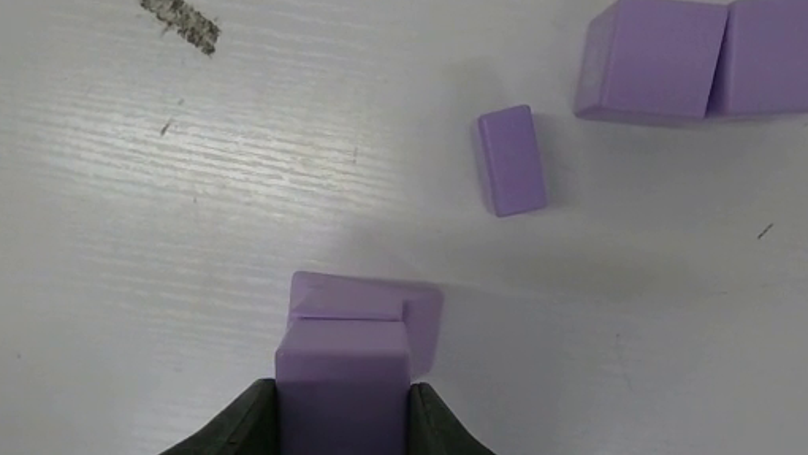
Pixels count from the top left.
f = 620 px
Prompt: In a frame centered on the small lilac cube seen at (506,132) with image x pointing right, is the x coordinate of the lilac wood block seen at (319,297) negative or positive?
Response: Negative

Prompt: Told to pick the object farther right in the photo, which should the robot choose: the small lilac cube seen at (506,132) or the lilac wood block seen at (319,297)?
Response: The small lilac cube

